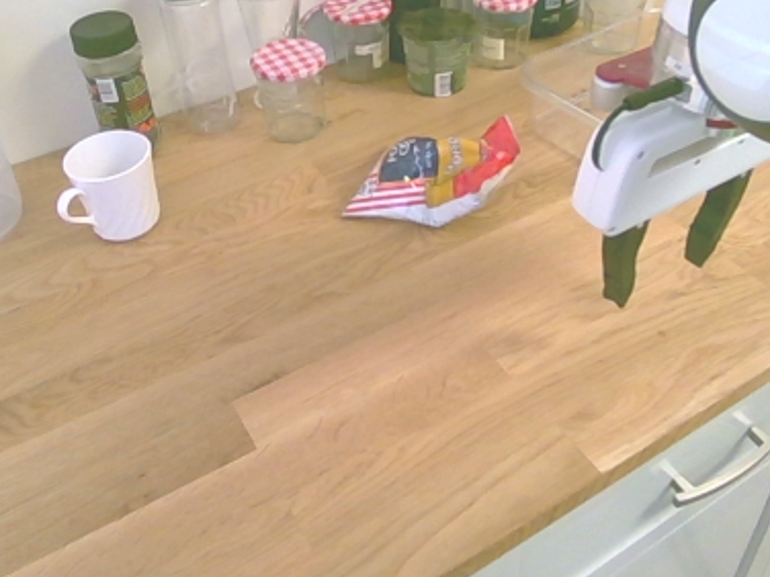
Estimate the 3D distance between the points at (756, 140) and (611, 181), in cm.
13.6
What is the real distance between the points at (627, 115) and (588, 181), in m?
0.050
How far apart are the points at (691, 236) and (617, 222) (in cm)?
15.8
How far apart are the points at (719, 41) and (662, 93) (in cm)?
12.7
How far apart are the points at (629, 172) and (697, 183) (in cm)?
8.1
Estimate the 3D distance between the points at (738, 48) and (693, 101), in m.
0.142
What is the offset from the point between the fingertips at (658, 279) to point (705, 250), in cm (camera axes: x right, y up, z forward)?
3.8, 2.2, 0.2
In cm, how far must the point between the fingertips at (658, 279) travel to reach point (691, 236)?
4.6
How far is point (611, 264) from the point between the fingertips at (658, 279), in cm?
6.4
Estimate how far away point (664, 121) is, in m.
0.498
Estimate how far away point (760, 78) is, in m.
0.359
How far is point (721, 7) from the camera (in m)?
0.369
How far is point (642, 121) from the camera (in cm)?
49.8
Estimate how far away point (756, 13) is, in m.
0.353
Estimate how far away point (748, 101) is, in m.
0.371
